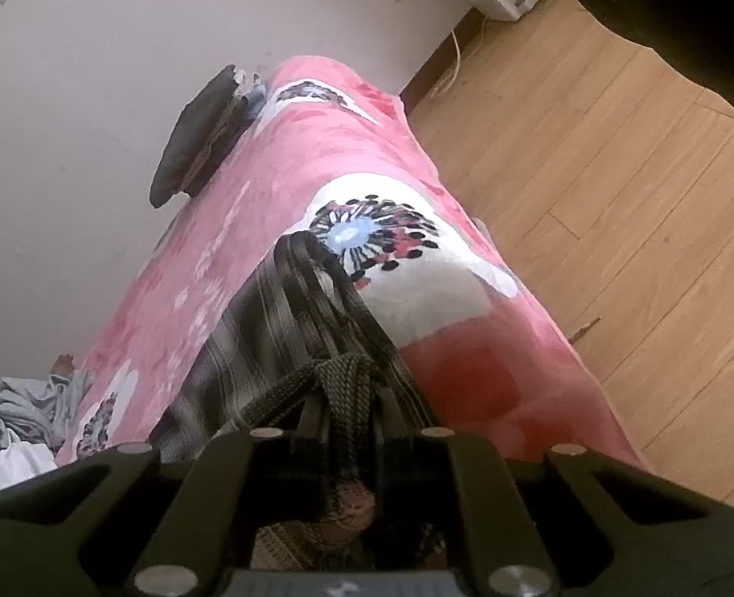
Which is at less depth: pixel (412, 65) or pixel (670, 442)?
pixel (670, 442)

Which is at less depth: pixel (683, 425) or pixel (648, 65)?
pixel (683, 425)

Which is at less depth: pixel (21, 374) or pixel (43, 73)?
pixel (43, 73)

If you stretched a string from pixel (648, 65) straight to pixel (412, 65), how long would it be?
42.1in

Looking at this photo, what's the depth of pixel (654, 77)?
39.9in

